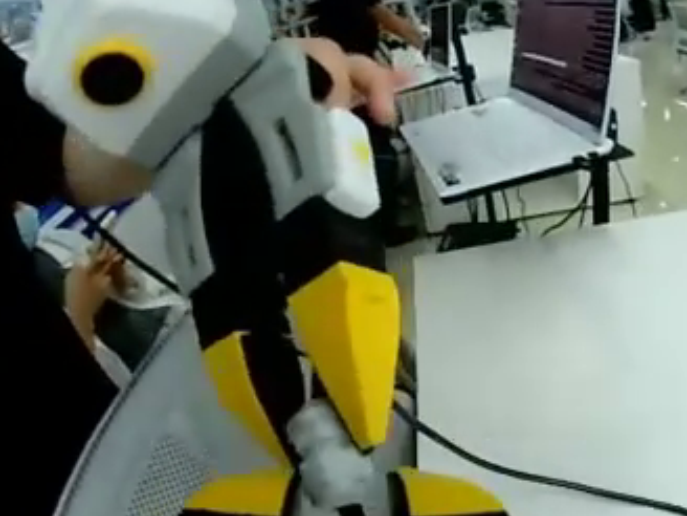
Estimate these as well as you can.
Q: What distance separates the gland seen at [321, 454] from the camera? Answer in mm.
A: 105
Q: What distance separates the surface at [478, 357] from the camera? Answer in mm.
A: 476
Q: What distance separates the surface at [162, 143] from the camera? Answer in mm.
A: 156
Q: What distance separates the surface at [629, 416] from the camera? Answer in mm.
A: 343
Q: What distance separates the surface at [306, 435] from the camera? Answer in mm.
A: 110
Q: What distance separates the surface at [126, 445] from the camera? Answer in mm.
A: 221
